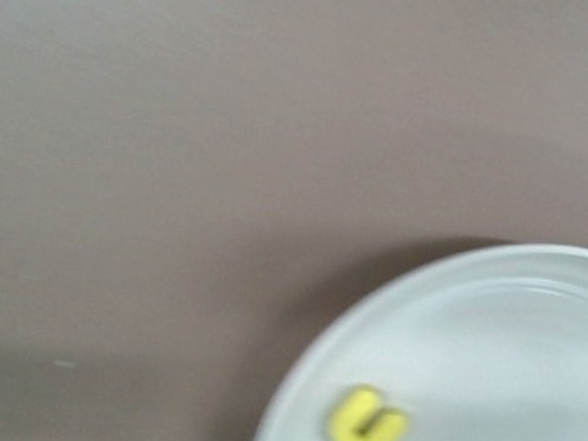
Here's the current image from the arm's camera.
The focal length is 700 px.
(1) Determine whether the point at x=46, y=198 is located at a distance greater than 0.6 m from the camera.
A. Yes
B. No
Solution: B.
(2) Let me know the depth of the point at x=198, y=0.
A. 0.151 m
B. 0.249 m
Solution: B.
(3) I want to know how far the point at x=536, y=398 is from the camera.
A. 0.178 m
B. 0.263 m
C. 0.391 m
D. 0.120 m
Solution: B.
(4) Depth reading at the point at x=225, y=156?
A. 0.255 m
B. 0.505 m
C. 0.065 m
D. 0.129 m
Solution: A.
(5) I want to know how far the point at x=102, y=300 is from the camera.
A. 0.468 m
B. 0.263 m
Solution: B.
(6) Depth of the point at x=95, y=89 from the viewer?
A. 0.142 m
B. 0.253 m
Solution: B.
